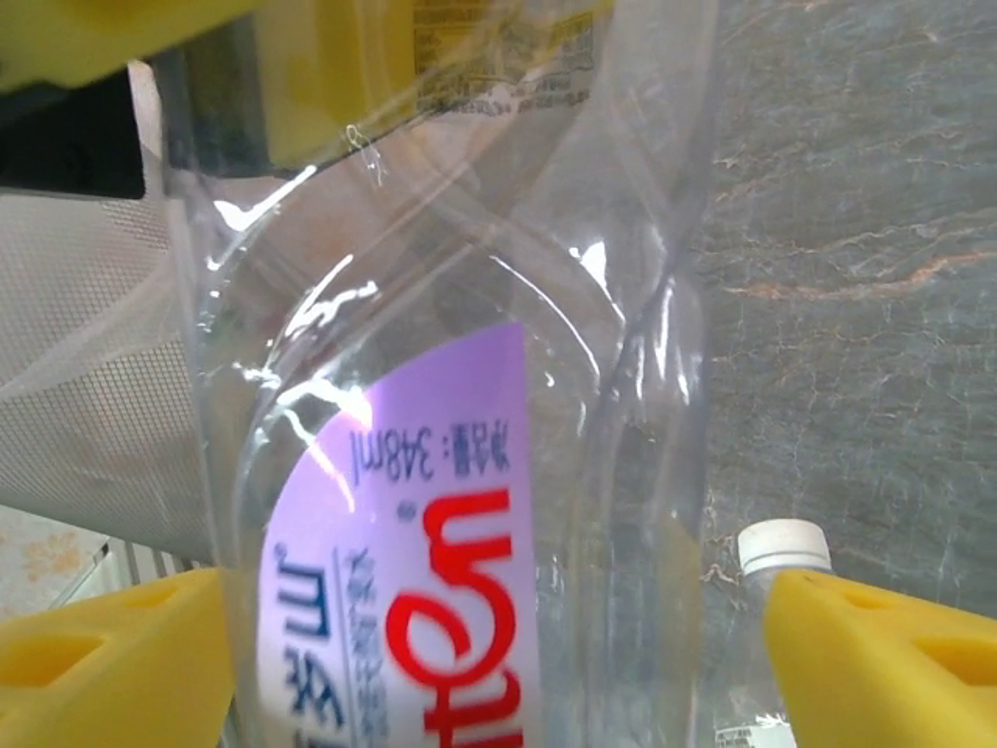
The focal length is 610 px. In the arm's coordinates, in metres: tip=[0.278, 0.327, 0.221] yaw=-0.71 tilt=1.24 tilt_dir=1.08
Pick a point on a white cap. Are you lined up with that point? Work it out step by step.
White cap: pixel (770, 544)
Going straight down, the gripper lands at: (762, 743)
Offset right in the image ≈ 0.017 m
Offset up in the image ≈ 0.065 m
Image right, in the arm's axes = (cos(yaw), sin(yaw)) = (cos(-0.71), sin(-0.71)) = (0.758, -0.652)
Image up, in the arm's axes = (-sin(yaw), cos(yaw)) = (0.652, 0.758)
Move = offset right · image right + offset up · image up = 0.017 · (0.758, -0.652) + 0.065 · (0.652, 0.758) = (0.055, 0.038) m
New position = tip + move = (0.278, 0.327) + (0.055, 0.038) = (0.333, 0.365) m
Distance to move = √(0.055² + 0.038²) = 0.067 m
Lined up (within 0.02 m)? 0.067 ≥ 0.02, so no
